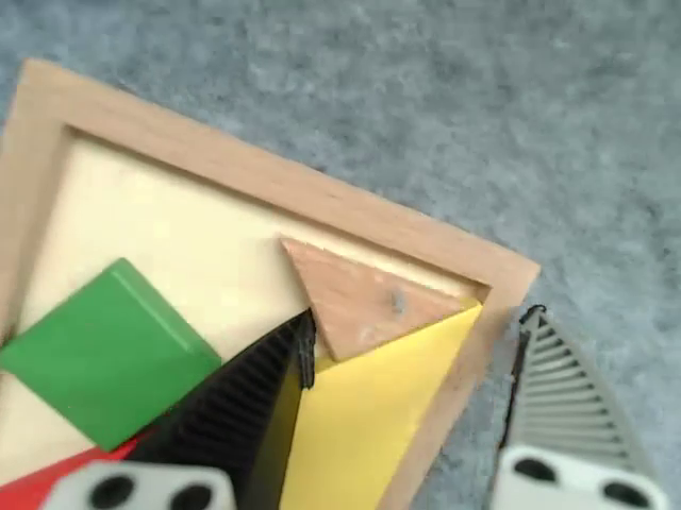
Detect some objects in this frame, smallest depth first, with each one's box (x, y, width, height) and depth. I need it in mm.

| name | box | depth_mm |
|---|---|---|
| wooden puzzle tray | [0, 61, 539, 448] | 106 |
| green square block | [0, 259, 221, 191] | 110 |
| wooden triangle block | [281, 238, 185, 123] | 114 |
| yellow block | [281, 302, 201, 208] | 123 |

